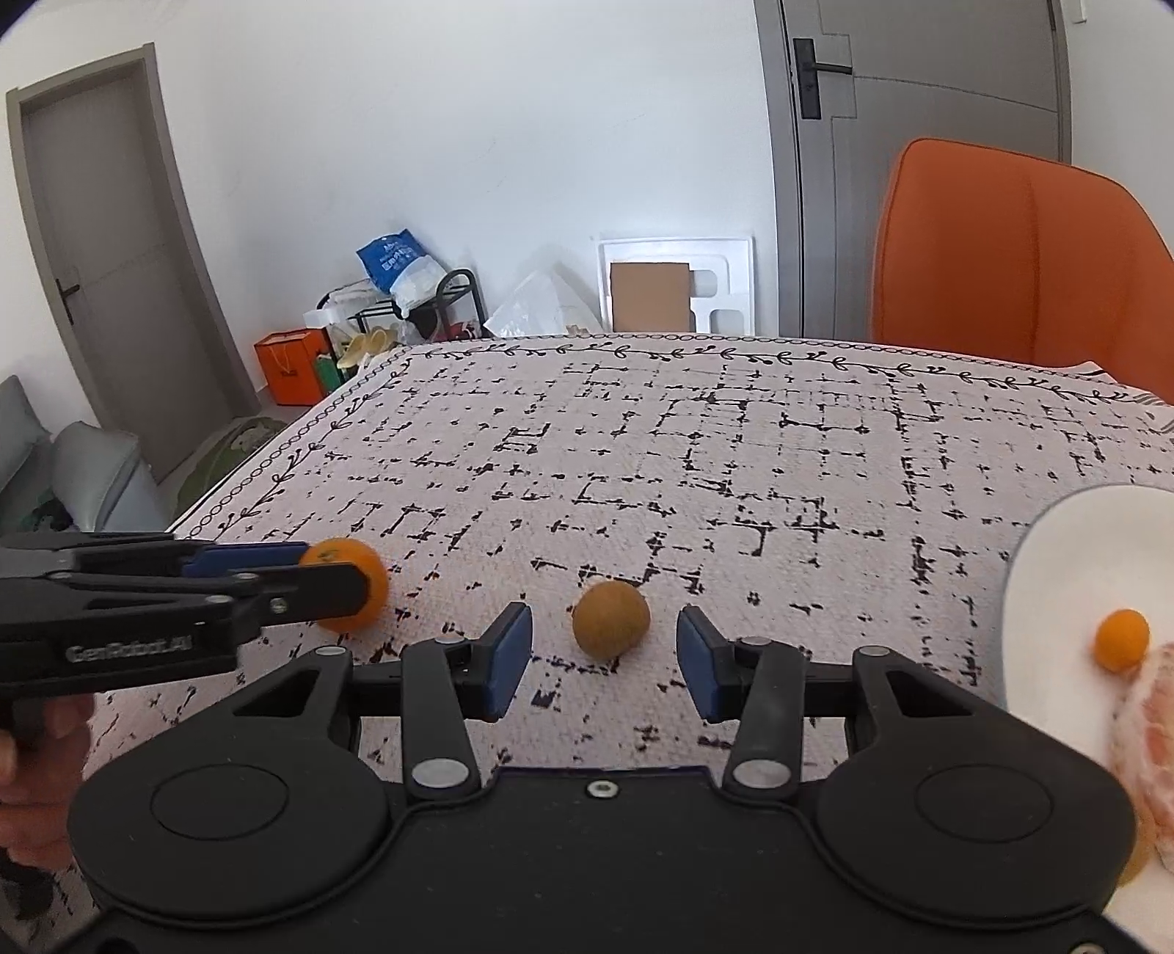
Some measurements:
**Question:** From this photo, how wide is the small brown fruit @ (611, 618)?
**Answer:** 2.8 centimeters.

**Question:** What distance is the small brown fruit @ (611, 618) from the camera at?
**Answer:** 18.1 centimeters.

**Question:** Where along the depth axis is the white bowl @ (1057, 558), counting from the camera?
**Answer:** 14.6 centimeters.

